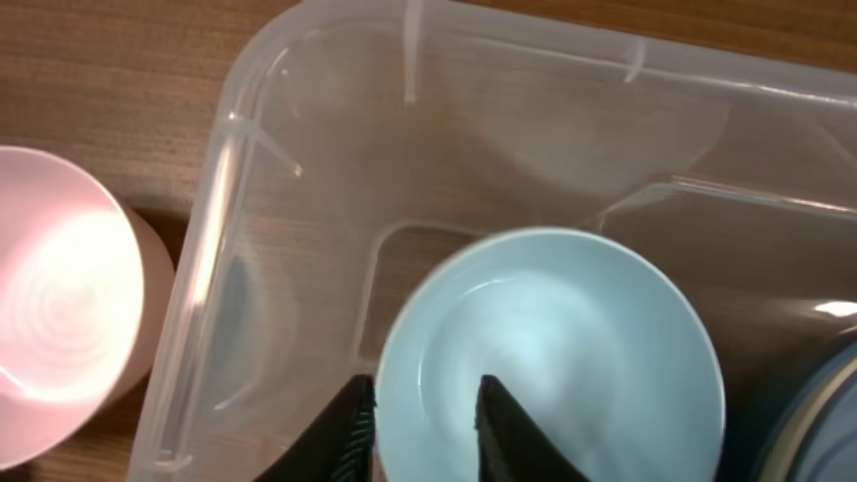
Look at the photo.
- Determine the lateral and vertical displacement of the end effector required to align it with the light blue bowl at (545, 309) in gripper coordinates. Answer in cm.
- In the tool frame, pointing the fingers straight at the light blue bowl at (545, 309) calls for a shift of 5.0 cm to the right and 3.5 cm down.
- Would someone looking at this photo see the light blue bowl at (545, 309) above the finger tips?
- Yes.
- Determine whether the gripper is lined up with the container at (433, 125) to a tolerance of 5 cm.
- Yes
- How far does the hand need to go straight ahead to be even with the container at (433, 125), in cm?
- About 15.4 cm along the axis.
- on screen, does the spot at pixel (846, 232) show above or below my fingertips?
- The spot at pixel (846, 232) appears above the fingertips in the photo.
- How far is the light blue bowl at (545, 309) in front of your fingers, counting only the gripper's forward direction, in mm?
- Still 83 mm.
